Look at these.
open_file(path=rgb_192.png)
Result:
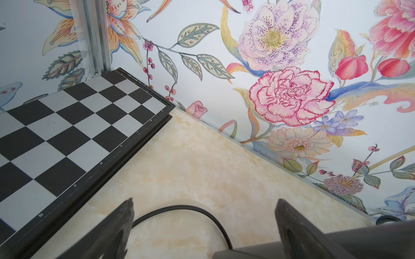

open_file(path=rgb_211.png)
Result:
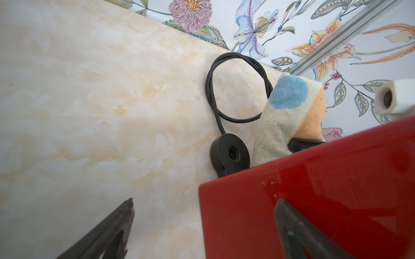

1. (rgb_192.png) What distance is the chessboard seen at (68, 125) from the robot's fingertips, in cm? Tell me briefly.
Something like 24.8 cm.
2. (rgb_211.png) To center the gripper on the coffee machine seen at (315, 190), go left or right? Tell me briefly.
The coffee machine seen at (315, 190)? right.
